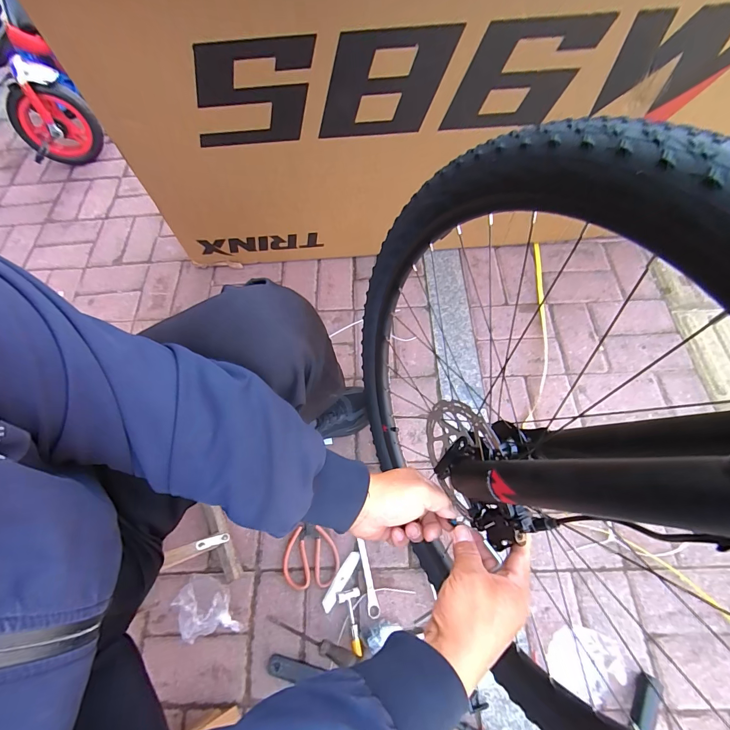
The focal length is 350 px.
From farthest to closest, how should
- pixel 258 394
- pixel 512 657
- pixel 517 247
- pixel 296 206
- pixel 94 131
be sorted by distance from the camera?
1. pixel 94 131
2. pixel 517 247
3. pixel 296 206
4. pixel 512 657
5. pixel 258 394

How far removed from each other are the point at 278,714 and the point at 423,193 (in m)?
0.501

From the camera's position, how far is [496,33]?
54.0 cm

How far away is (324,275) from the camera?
977mm

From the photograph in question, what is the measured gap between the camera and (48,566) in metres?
0.190

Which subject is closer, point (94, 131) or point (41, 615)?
point (41, 615)

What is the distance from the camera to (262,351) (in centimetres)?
33.8

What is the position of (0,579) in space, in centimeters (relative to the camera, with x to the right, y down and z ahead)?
(-18.4, 10.8, 17.7)

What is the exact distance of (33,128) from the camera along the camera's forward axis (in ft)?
3.629

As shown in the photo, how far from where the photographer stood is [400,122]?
0.660 metres

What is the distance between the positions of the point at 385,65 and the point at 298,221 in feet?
1.257

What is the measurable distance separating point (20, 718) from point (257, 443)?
18.3 cm

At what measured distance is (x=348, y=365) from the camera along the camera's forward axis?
86.8 cm

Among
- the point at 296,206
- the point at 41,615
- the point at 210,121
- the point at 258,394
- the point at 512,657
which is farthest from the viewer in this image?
the point at 296,206

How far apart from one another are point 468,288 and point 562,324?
244mm

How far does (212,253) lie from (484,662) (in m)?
0.997

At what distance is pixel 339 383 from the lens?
574 millimetres

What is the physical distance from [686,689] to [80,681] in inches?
33.10

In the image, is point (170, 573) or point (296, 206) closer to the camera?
point (170, 573)

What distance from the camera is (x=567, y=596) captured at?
0.637m

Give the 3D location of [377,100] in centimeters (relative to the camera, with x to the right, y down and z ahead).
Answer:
(2.2, -46.0, 61.2)

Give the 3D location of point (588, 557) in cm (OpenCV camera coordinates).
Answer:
(42.3, 36.5, 66.7)

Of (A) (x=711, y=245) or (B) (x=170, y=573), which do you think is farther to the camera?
(B) (x=170, y=573)
